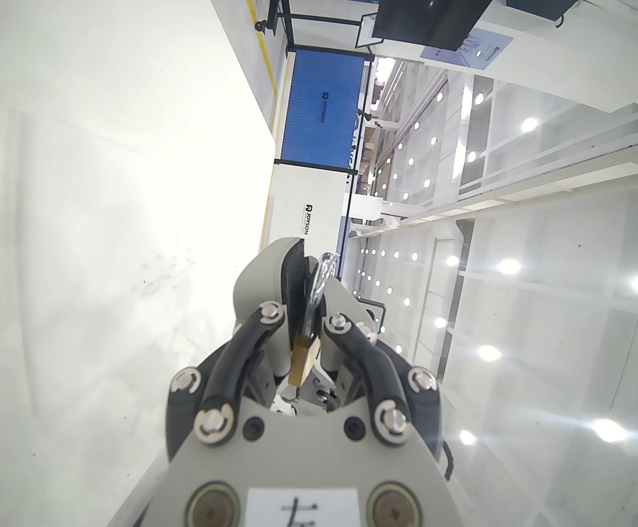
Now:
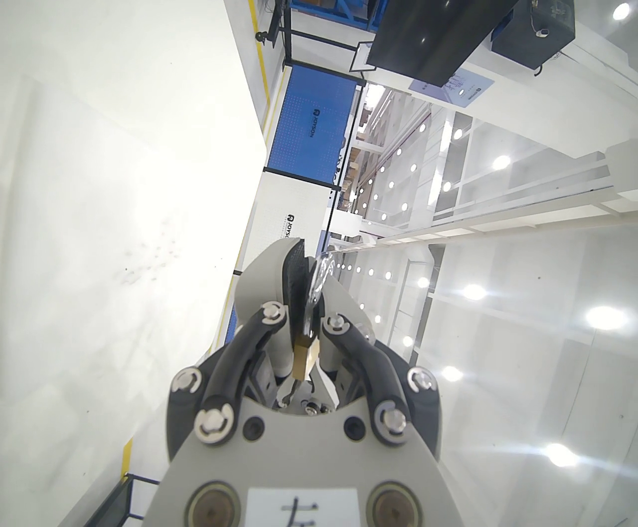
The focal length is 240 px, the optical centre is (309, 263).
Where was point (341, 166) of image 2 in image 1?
[355, 148]
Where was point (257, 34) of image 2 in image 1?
[256, 24]
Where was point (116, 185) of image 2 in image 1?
[122, 203]
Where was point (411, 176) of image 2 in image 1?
[432, 150]
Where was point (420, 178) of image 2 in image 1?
[442, 150]
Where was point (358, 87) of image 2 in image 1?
[366, 62]
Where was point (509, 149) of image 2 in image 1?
[536, 109]
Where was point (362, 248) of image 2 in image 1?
[385, 231]
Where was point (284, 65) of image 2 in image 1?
[287, 51]
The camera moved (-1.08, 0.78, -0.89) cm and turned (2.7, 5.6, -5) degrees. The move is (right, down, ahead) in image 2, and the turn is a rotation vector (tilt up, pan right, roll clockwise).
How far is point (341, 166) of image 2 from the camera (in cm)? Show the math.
In image 1: (355, 148)
Lens distortion: small
With the camera's turn undone = (355, 148) rotated by (-2.7, -5.6, 5) degrees = (339, 166)
Shift in x = 339 - 341 = -2 px, too small to triangulate
Estimated depth ≈ 308.6 cm
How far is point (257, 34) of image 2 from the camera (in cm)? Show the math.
In image 1: (256, 24)
Lens distortion: too large to triangulate
Estimated depth ≈ 187.6 cm
